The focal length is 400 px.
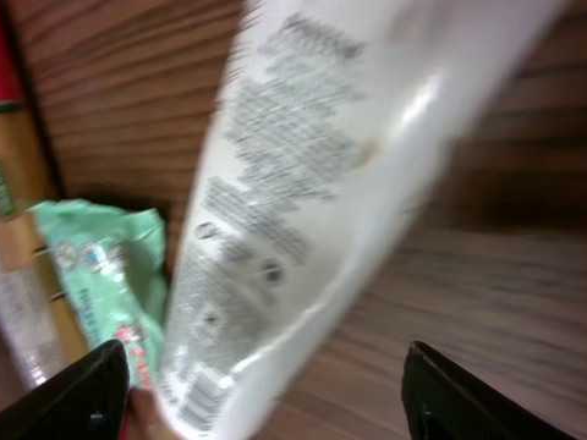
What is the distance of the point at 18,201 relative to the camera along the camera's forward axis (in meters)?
0.192

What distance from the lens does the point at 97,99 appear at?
0.569ft

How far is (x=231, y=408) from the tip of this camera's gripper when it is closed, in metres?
0.065

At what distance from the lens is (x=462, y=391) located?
2.78 inches

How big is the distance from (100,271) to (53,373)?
100 millimetres

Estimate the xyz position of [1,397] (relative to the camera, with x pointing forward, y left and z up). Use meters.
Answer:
(0.455, 0.357, -0.218)

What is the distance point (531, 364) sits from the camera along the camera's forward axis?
0.404ft

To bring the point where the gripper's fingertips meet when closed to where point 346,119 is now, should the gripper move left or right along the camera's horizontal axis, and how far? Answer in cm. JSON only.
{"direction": "right", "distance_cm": 2.1}

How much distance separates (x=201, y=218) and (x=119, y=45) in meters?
0.083

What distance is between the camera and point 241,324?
13.4 centimetres

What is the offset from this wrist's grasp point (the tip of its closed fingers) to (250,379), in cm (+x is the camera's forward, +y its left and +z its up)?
(4.5, 0.8, -2.2)

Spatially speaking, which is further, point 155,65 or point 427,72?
point 155,65

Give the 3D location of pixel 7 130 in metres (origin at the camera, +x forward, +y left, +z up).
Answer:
(0.183, 0.141, 0.044)

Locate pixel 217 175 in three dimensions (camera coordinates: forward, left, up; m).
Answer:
(0.126, 0.025, 0.014)

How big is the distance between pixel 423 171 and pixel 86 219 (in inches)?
5.80

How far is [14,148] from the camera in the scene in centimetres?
18.7

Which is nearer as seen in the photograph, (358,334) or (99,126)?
(358,334)

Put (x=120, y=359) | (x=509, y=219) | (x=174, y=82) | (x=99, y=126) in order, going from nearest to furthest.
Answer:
(x=120, y=359), (x=509, y=219), (x=174, y=82), (x=99, y=126)

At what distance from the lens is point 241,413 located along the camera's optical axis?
147 millimetres

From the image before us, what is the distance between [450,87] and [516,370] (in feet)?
0.289

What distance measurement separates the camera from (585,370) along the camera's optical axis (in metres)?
0.116

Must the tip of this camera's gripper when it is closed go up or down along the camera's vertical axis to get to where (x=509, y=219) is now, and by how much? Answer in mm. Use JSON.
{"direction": "up", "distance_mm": 35}

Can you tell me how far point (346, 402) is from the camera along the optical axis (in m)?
0.167

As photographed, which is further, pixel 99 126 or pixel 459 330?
pixel 99 126

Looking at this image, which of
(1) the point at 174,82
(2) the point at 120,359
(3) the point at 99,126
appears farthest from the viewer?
(3) the point at 99,126

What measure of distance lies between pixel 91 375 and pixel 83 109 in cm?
14.8

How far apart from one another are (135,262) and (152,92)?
0.248ft
